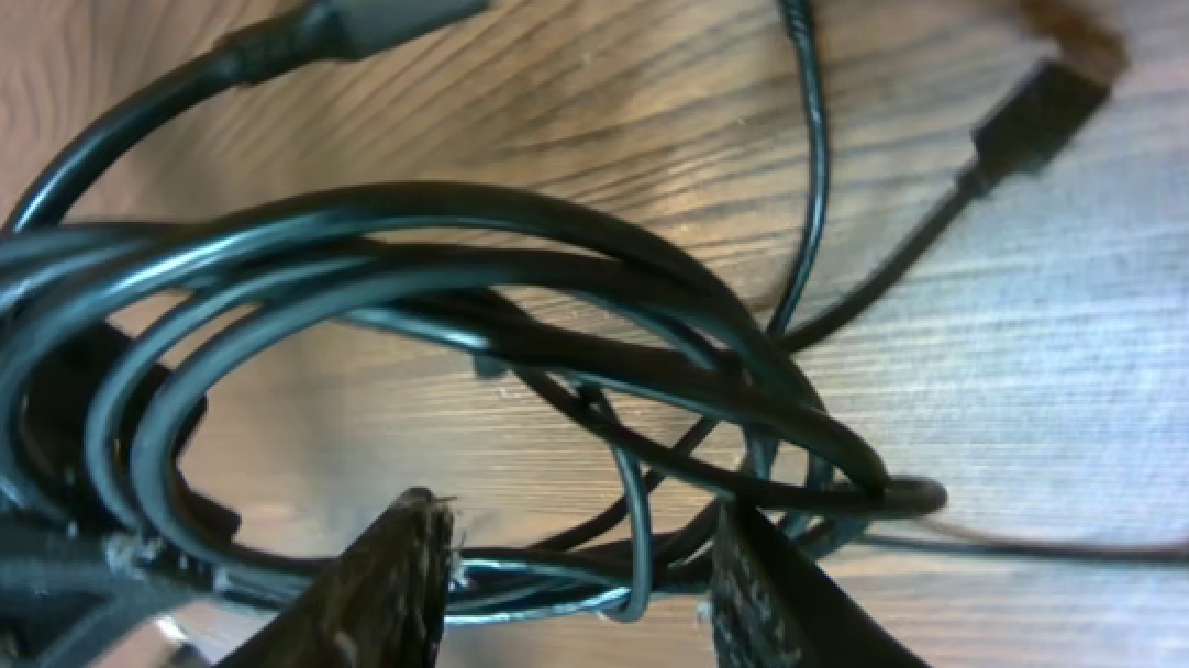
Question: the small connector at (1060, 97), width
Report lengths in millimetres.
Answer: about 16 millimeters

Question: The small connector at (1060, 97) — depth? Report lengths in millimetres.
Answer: about 154 millimeters

